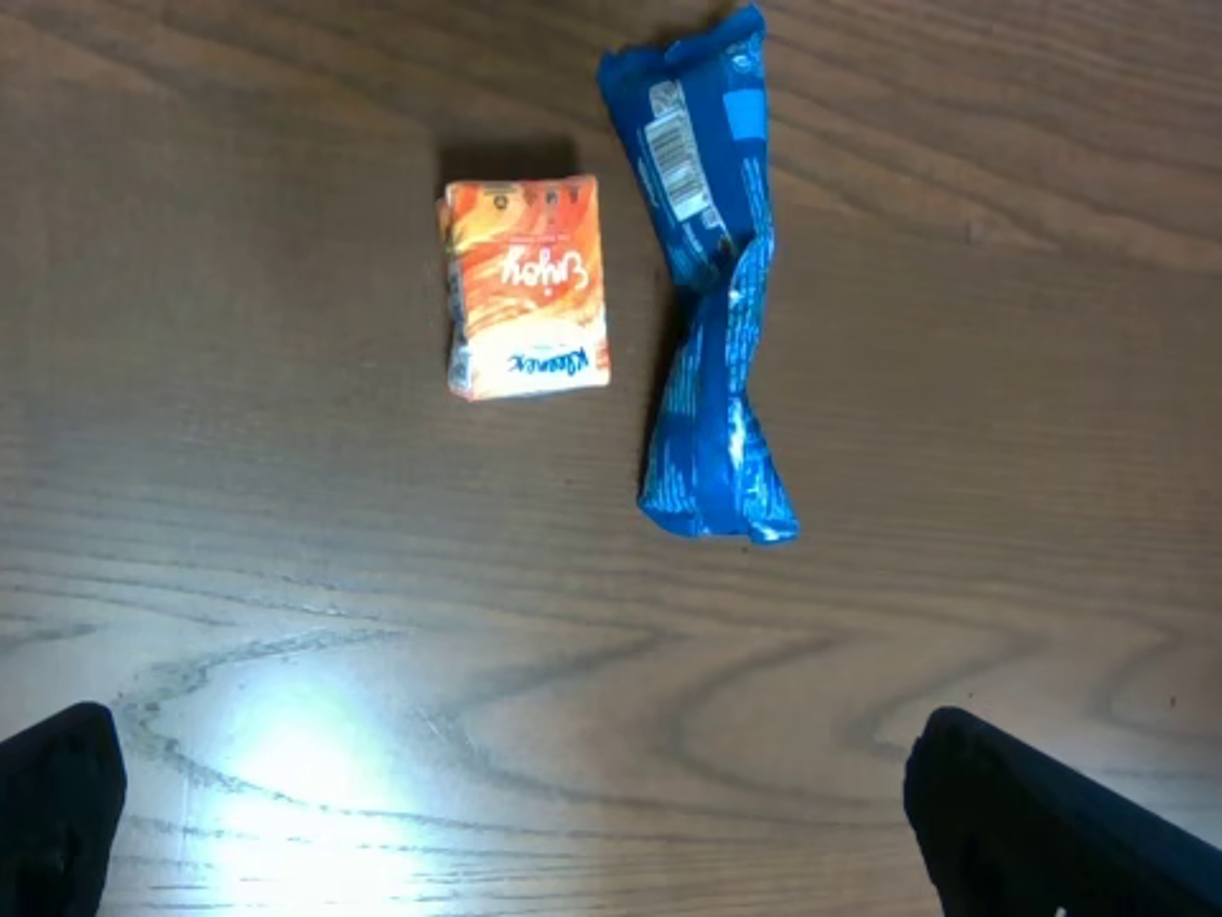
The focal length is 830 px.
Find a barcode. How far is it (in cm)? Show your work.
Location: (670, 141)
Edge pixels: (663, 117), (694, 211)
Size in pixels = √((694 - 663)² + (211 - 117)²) = 99 px
Real size ≈ 3.5 cm
Depth = focal length · real size / size in pixels = 830 · 3.5 / 99 = 29.3 cm
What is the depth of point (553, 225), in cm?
27.4
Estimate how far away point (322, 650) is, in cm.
30.7
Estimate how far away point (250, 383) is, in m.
0.290
